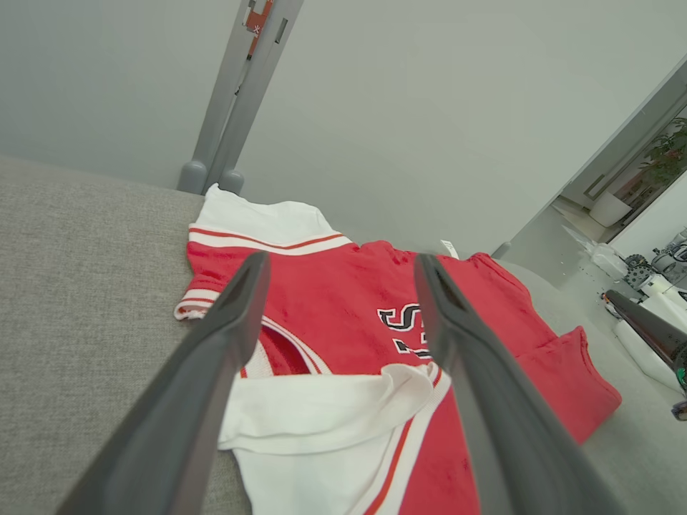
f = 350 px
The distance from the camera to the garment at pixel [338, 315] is 10 inches.
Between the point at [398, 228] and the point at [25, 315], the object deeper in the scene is the point at [398, 228].
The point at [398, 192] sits 32 inches from the camera.
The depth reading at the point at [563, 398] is 13 inches.
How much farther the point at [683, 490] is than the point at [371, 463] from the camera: 7 inches.
